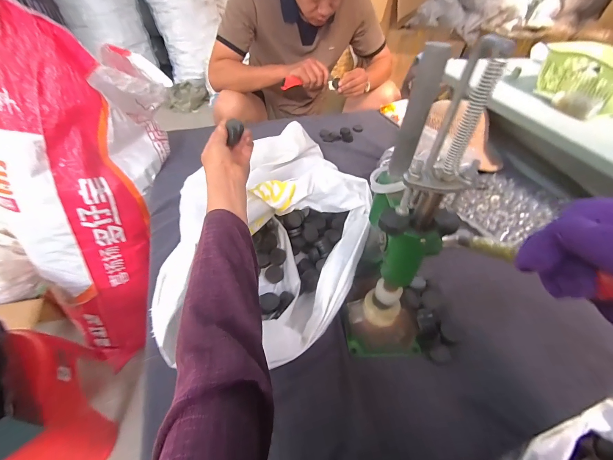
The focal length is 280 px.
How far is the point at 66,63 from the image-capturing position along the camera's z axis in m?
0.529

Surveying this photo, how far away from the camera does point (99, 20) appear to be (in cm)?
187.5

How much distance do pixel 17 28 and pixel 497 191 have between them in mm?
1025

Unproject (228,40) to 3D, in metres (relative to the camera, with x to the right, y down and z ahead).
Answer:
(-0.245, -0.597, 0.897)

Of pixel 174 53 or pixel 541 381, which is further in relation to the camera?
pixel 174 53

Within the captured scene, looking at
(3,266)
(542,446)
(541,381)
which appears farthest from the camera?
(3,266)

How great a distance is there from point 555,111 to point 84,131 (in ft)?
3.557

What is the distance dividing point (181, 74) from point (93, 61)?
2055 mm

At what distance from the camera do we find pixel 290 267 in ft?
1.725

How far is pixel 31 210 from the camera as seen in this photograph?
0.623 metres

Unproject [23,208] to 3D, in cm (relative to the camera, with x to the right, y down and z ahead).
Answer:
(-60.8, -4.7, 60.9)

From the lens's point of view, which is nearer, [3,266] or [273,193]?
[273,193]

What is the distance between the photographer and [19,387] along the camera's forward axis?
20.86 inches

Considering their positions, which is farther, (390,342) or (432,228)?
(390,342)

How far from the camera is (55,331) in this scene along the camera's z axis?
91.5 centimetres

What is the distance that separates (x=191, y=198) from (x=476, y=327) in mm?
611

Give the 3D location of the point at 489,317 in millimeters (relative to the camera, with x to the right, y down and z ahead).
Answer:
(322, 153, 501)

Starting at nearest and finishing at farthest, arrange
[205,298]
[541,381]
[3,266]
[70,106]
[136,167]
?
1. [205,298]
2. [541,381]
3. [70,106]
4. [136,167]
5. [3,266]

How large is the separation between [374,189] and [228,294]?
25.0 cm

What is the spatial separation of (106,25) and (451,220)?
8.450ft

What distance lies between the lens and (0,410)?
1.586ft

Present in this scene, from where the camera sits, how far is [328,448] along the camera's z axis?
37.6 cm

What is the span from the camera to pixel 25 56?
499 millimetres
